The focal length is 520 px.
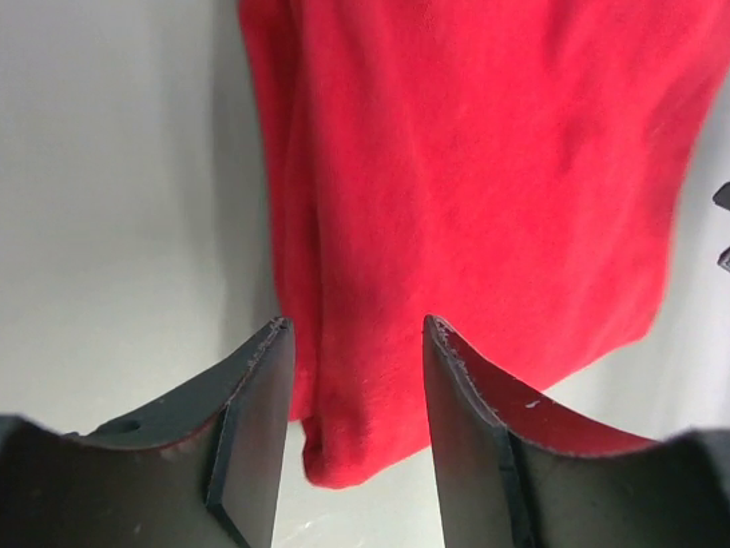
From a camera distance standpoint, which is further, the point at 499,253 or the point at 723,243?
the point at 723,243

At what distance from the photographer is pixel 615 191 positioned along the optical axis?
0.844ft

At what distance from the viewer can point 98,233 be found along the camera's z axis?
0.508ft

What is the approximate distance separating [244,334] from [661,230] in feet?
0.788

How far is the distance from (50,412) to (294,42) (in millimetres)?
140

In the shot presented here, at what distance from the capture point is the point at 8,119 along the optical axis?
0.134 metres

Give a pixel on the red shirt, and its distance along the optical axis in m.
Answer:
[480,142], 0.197 m

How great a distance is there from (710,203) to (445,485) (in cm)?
32.8

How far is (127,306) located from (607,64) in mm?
217

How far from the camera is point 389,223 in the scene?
0.559 feet

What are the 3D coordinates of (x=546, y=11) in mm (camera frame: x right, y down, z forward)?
(70, -101, 199)

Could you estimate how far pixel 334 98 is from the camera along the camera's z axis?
15.2 centimetres

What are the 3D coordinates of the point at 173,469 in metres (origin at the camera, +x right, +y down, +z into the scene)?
(-0.021, 0.021, 0.056)

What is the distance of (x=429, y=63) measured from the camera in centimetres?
17.1

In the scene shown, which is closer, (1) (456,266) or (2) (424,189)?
(2) (424,189)

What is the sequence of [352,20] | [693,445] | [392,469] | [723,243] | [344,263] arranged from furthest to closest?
[723,243], [392,469], [344,263], [352,20], [693,445]

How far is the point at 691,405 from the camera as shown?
1.420ft

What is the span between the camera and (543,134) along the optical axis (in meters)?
0.217
